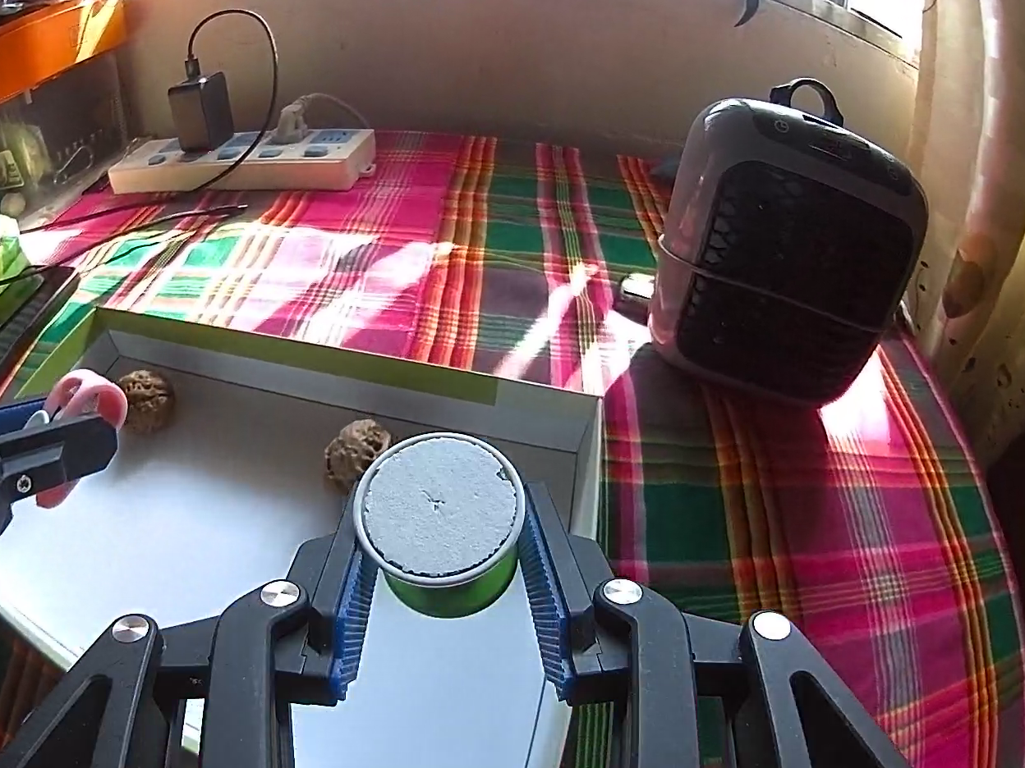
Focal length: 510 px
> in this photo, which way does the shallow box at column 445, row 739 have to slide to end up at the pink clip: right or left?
left
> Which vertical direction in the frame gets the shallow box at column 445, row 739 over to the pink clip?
up
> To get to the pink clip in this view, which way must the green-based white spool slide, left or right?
left
